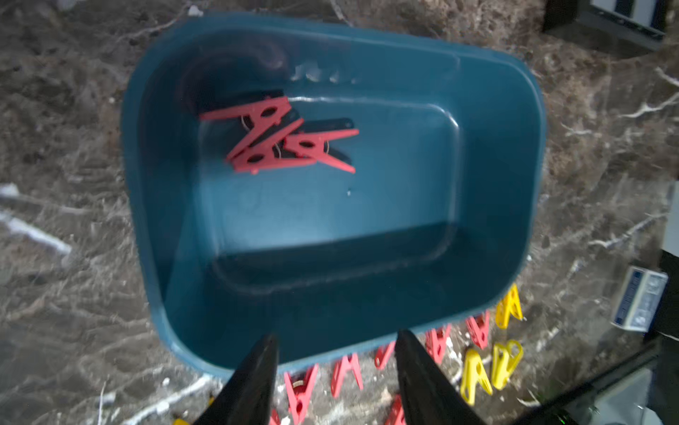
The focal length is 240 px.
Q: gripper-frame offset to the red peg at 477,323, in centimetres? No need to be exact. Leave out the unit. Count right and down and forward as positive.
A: (+16, +15, +12)
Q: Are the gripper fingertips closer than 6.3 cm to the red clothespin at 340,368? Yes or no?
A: No.
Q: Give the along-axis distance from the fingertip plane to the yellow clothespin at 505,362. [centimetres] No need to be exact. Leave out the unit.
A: 11
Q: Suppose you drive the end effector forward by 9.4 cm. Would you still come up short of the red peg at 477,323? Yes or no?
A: Yes.
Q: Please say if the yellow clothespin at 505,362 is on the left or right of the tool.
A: right
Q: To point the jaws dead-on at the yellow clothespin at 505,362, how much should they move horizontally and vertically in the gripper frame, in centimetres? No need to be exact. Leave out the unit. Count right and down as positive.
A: (+20, +19)
